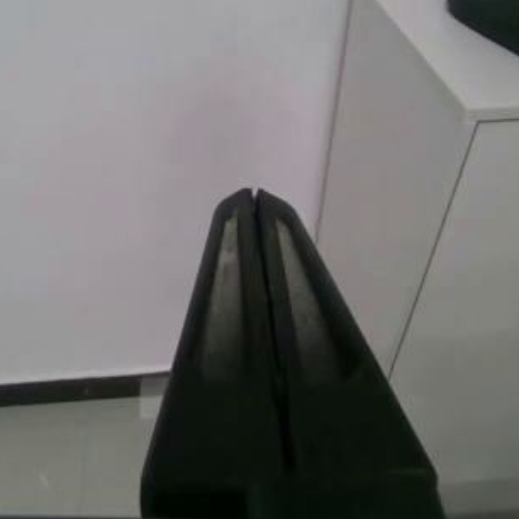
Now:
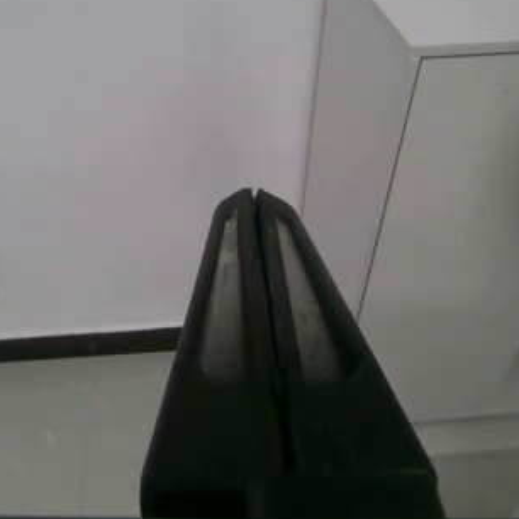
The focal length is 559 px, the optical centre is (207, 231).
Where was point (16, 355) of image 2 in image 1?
[4, 401]
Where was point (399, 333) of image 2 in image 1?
[429, 406]
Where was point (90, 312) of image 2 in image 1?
[84, 358]
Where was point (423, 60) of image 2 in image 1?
[480, 123]
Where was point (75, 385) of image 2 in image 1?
[68, 435]
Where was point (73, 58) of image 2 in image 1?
[61, 95]
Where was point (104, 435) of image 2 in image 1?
[99, 491]
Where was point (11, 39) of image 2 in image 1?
out of view
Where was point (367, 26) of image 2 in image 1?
[401, 70]
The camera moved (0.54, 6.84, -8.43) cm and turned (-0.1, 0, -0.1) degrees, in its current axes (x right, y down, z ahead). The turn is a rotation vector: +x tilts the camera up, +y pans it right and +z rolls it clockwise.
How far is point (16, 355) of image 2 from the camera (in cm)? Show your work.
Match in image 1: (4, 401)
Lens distortion: small
With the camera's turn undone = (4, 401) rotated by (0.1, 0, 0.1) degrees = (4, 400)
Parallax in y = 400 - 355 = 45 px
Pixels from centre = 400 - 231 = 169 px
Depth = (focal length × move down - pixels from centre × move ahead) / parallax = (559 × 6.84 - 169 × (-8.43)) / 45 = (3823.56 - (-1424.67)) / 45 = 5248.23 / 45 = 116.6 cm
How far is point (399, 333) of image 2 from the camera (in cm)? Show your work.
Match in image 1: (429, 406)
Lens distortion: small
With the camera's turn undone = (429, 406) rotated by (0.1, 0, 0.1) degrees = (429, 405)
Parallax in y = 405 - 333 = 72 px
Pixels from centre = 405 - 231 = 174 px
Depth = (focal length × move down - pixels from centre × move ahead) / parallax = (559 × 6.84 - 174 × (-8.43)) / 72 = (3823.56 - (-1466.82)) / 72 = 5290.38 / 72 = 73.5 cm
